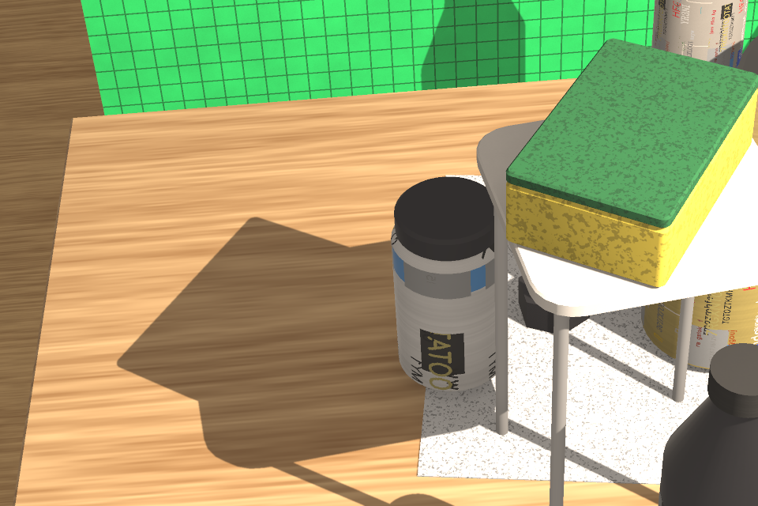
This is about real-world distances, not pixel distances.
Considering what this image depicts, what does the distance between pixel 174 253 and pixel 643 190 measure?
43.1 centimetres

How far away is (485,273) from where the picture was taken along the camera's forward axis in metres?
0.844

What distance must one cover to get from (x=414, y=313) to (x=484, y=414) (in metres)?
0.074

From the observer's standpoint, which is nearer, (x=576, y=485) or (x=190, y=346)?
(x=576, y=485)

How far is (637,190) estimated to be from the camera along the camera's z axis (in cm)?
65.2

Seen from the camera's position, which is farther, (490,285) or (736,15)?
(736,15)

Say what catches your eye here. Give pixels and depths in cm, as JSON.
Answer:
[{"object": "jar", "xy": [445, 283], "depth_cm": 84.0}]

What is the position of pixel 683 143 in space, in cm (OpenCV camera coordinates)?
(13.0, -4.7, 67.4)

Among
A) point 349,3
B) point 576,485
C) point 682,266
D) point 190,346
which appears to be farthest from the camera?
point 349,3

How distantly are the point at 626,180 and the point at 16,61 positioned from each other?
2323 mm

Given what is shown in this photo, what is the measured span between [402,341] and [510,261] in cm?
12.3

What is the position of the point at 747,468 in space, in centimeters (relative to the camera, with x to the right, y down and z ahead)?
(15.2, 8.9, 65.0)

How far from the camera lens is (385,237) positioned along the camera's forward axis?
3.310ft

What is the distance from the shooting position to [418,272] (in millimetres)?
841

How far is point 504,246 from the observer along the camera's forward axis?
0.785 m

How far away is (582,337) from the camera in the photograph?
0.930m

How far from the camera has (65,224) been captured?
1036 millimetres

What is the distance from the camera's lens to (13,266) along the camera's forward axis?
2.405 m
